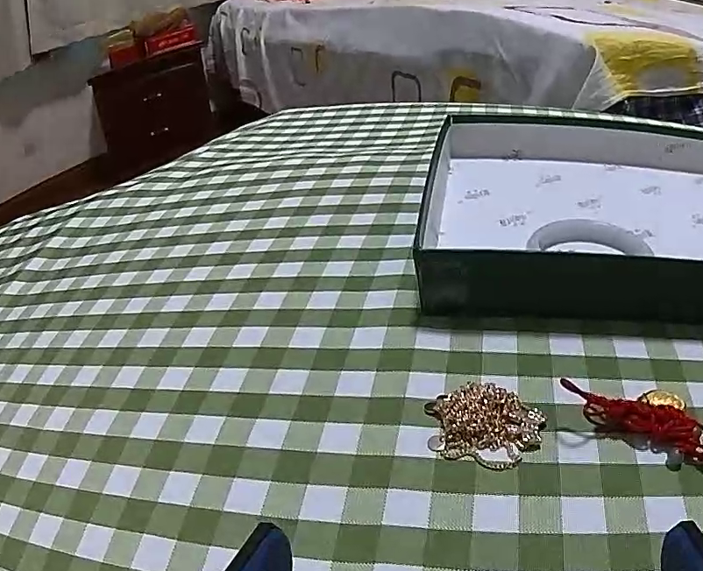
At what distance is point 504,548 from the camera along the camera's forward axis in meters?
0.145

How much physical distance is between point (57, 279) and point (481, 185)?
0.307 m

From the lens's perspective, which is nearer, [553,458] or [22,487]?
[553,458]

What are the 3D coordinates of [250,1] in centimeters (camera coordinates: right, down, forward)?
(-47.3, -117.7, 199.3)

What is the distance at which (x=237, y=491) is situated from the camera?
0.181 metres

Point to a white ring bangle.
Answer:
[592,236]

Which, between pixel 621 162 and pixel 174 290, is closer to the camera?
pixel 174 290

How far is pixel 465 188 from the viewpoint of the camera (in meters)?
0.359

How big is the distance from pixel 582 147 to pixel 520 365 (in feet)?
0.799

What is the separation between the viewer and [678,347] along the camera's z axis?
8.09 inches

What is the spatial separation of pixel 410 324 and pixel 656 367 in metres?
0.111

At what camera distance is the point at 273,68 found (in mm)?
1599

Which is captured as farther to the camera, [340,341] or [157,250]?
[157,250]

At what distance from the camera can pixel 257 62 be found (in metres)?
1.744

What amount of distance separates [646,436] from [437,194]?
0.191 m

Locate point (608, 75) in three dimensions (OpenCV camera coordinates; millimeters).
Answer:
(287, -266, 563)

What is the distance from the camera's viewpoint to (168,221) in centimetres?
39.0

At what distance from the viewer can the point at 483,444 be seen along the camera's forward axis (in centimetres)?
17.9
